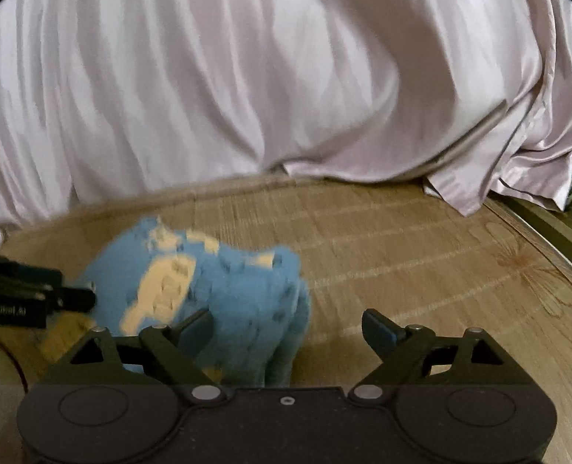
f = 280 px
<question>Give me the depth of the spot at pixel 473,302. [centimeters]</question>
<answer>Around 22.8 centimeters.</answer>
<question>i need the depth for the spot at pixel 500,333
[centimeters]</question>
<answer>Somewhere near 19.2 centimeters.</answer>
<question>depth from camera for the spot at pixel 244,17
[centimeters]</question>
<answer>About 33.1 centimeters from the camera.</answer>
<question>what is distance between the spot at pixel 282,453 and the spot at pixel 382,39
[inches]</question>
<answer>Roughly 17.2 inches.</answer>
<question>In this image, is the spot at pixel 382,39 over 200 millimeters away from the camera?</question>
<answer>yes</answer>
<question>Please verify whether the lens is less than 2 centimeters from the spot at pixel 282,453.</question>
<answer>no</answer>
